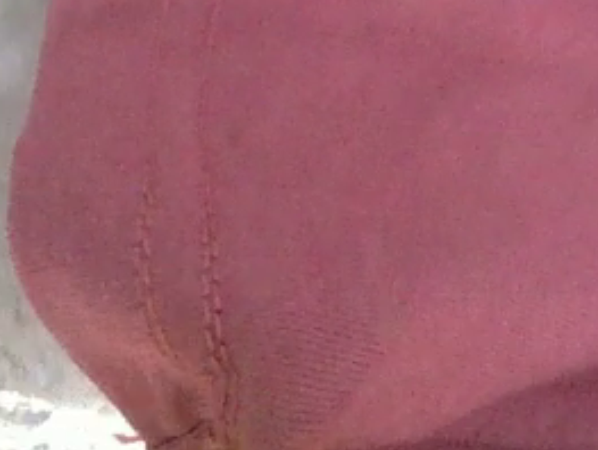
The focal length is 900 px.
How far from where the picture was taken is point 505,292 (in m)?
0.14

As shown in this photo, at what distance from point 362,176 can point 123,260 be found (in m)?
0.04

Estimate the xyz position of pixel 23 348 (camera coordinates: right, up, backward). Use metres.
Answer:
(-0.042, -0.019, -0.133)

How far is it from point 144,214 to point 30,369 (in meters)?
0.03

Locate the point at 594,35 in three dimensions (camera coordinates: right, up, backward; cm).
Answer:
(4.6, 3.0, -14.0)

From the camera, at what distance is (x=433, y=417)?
0.14 meters

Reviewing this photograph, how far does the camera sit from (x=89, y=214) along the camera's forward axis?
0.12 meters

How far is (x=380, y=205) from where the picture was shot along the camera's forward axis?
136mm

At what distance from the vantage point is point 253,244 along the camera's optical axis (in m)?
0.13

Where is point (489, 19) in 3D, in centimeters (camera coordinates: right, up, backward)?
(2.9, 3.1, -13.6)

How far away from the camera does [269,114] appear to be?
130 mm

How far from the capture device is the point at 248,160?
0.422 ft

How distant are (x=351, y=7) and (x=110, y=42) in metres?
0.04

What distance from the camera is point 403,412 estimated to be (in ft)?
0.45

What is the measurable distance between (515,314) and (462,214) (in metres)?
0.02

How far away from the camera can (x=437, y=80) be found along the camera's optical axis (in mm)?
137
